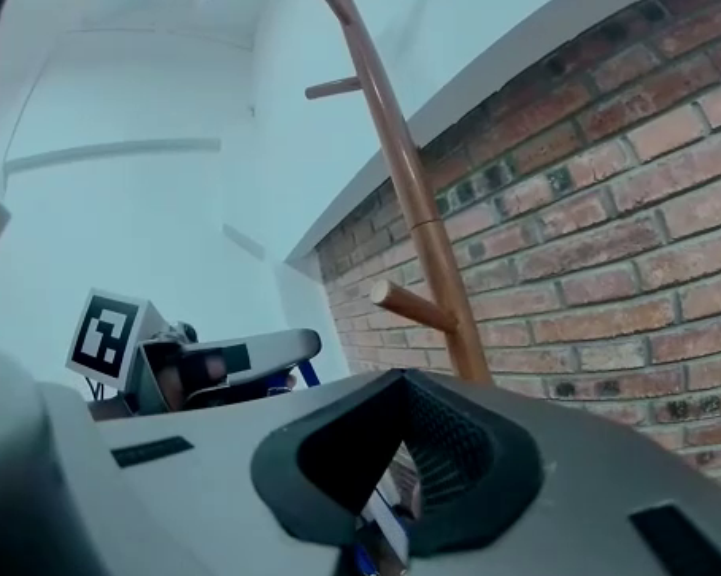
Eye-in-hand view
Tell me the distance between the camera and the point at (x=593, y=348). (Unit: mm)
272 millimetres.

Tell me the distance between the camera and the point at (x=293, y=51). (Unit: mm)
645 millimetres.

Tell me the distance between the camera and the point at (x=596, y=349). (Unit: mm)
268 millimetres.

Tell me the distance between the camera and the point at (x=486, y=430). (Unit: mm)
53 millimetres.

Tell me the distance between the camera and the point at (x=320, y=162). (Unit: mm)
579 millimetres.

Tell me the distance between the camera and the point at (x=599, y=188). (Unit: mm)
216 millimetres.

In this picture, how far from the camera is the point at (x=447, y=61), in mm?
227 millimetres.

